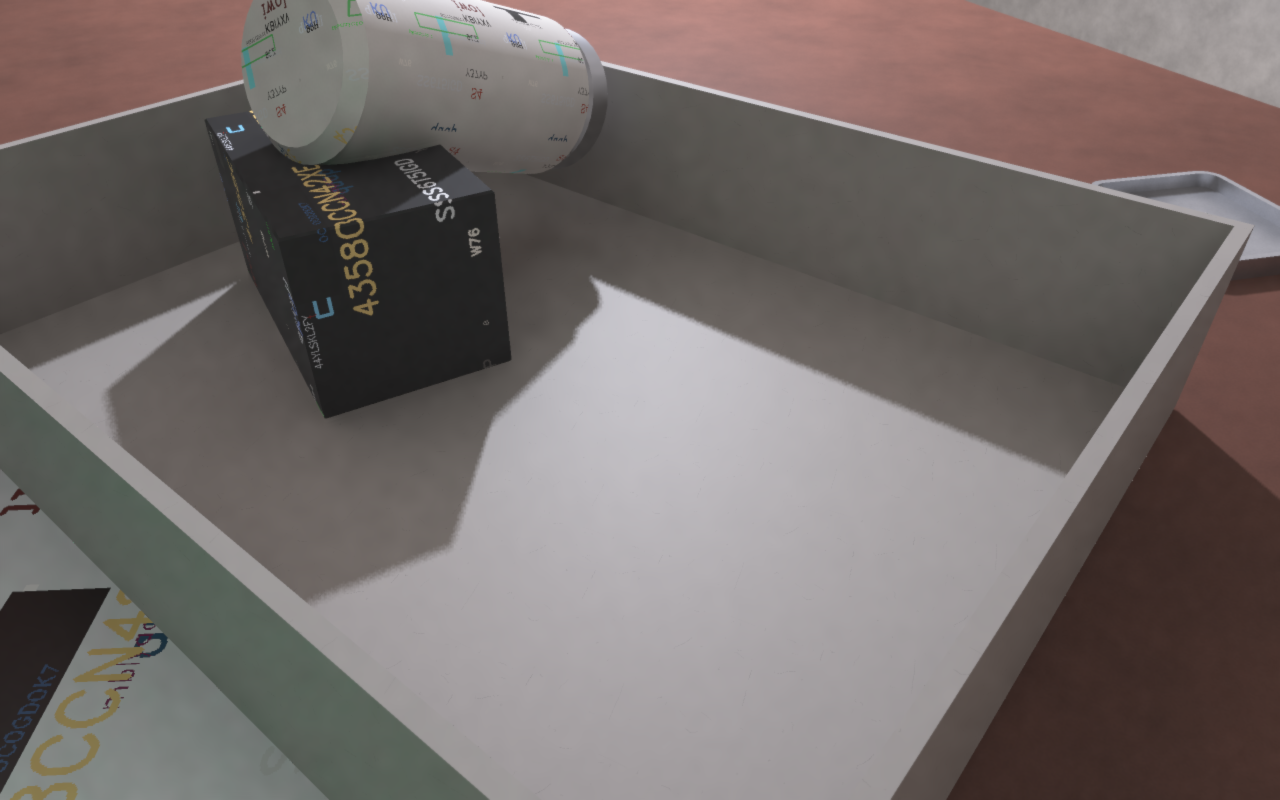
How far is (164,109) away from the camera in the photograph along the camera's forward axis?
40.0cm

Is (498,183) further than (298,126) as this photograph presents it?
Yes

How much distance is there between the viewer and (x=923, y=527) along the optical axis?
0.291 metres

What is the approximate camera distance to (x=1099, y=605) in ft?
0.887

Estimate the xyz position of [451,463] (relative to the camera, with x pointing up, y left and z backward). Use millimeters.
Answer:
(-22, 65, -316)

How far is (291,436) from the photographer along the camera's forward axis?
0.328 metres

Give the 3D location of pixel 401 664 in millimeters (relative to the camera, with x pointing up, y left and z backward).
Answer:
(-72, 65, -249)

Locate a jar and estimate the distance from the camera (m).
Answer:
[421,82], 0.332 m

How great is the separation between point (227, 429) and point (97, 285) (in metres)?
0.134

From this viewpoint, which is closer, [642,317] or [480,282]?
[480,282]

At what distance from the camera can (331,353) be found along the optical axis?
1.059ft

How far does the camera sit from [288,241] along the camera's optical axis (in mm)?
294

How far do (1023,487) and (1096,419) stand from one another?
0.054 metres

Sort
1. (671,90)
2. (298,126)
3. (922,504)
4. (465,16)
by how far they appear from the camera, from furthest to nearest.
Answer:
1. (671,90)
2. (465,16)
3. (298,126)
4. (922,504)

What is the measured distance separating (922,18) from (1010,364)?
1.832 ft

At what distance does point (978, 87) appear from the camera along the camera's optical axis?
25.77 inches

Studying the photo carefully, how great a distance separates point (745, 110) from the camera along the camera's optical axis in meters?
0.404

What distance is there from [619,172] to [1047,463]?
0.258m
